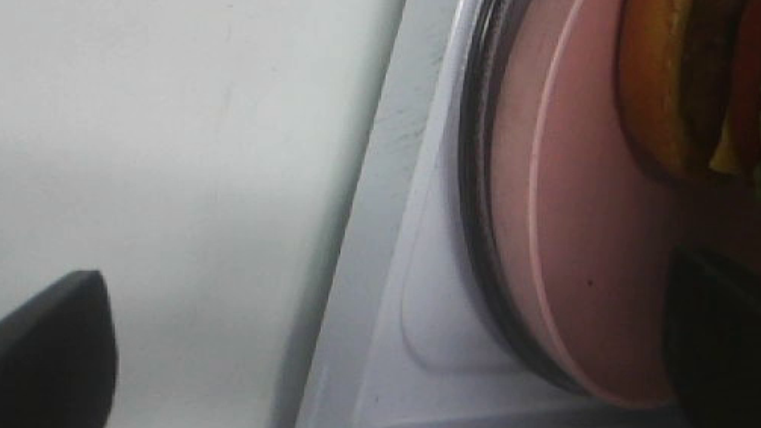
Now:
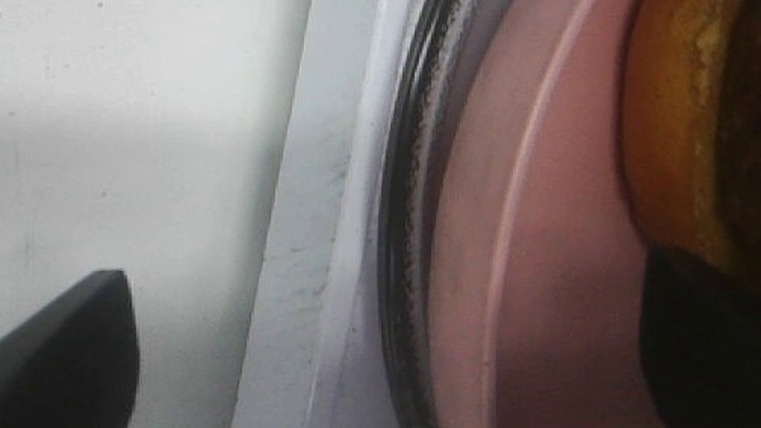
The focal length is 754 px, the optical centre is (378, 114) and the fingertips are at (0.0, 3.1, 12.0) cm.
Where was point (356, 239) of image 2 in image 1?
[446, 101]
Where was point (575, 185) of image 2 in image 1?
[584, 91]
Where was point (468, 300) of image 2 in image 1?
[522, 123]
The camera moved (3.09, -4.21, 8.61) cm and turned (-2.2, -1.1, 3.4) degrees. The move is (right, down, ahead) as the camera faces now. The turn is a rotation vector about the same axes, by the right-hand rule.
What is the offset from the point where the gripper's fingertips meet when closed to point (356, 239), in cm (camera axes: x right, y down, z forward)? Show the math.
In image 1: (446, 101)
Lens distortion: small
Corrected for the turn = (446, 101) rotated by (2.2, 1.1, -3.4) degrees = (459, 68)
Shift in y = 68 - 239 = -171 px
Pixels from centre = 68 - 114 = -46 px
Depth = (focal length × move down - pixels from centre × move ahead) / shift = (754 × (-4.21) - (-46) × 8.61) / (-171) = (-3174.34 - (-396.06)) / (-171) = -2778.28 / (-171) = 16.2 cm
Right of the camera = (x - centre x) × depth / focal length = (356 - 378) × 16.2 / 754 = -0.5 cm
Down from the camera = (y - centre y) × depth / focal length = (239 - 114) × 16.2 / 754 = 2.7 cm
From the fingertips = (right, down, depth) - fingertips = (-0.5, 2.7, 16.2) - (0.0, 3.1, 12.0) = (-0.5, -0.4, 4.2) cm
Is that point where the fingertips would close? no
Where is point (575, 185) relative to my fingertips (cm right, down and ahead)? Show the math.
In image 1: (584, 91)
Lens distortion: small
Corrected for the turn = (584, 91) rotated by (2.2, 1.1, -3.4) degrees = (598, 49)
Shift in y = 49 - 185 = -136 px
Pixels from centre = 49 - 114 = -65 px
Depth = (focal length × move down - pixels from centre × move ahead) / shift = (754 × (-4.21) - (-65) × 8.61) / (-136) = (-3174.34 - (-559.65)) / (-136) = -2614.69 / (-136) = 19.2 cm
Right of the camera = (x - centre x) × depth / focal length = (575 - 378) × 19.2 / 754 = 5.0 cm
Down from the camera = (y - centre y) × depth / focal length = (185 - 114) × 19.2 / 754 = 1.8 cm
From the fingertips = (right, down, depth) - fingertips = (5.0, 1.8, 19.2) - (0.0, 3.1, 12.0) = (5.0, -1.3, 7.2) cm
Is that point where the fingertips would close? no
